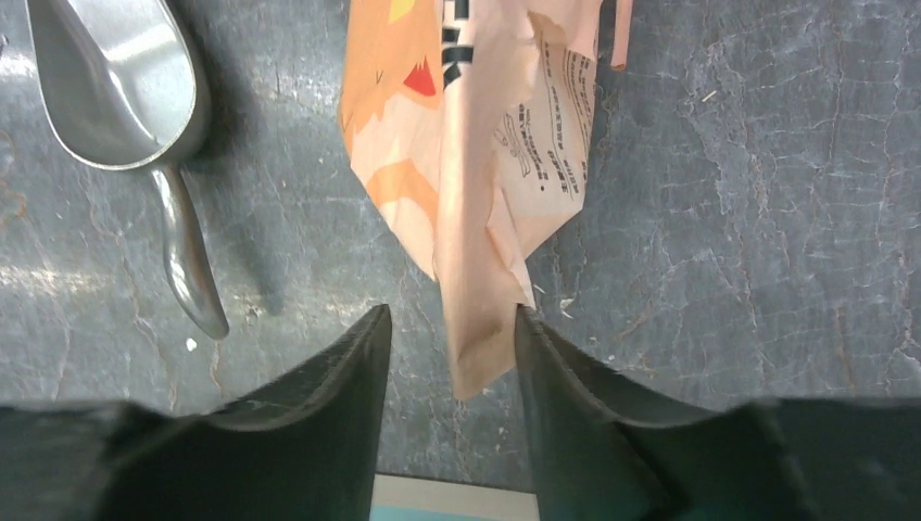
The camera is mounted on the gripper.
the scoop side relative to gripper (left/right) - Left
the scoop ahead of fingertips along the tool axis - 16.7 centimeters
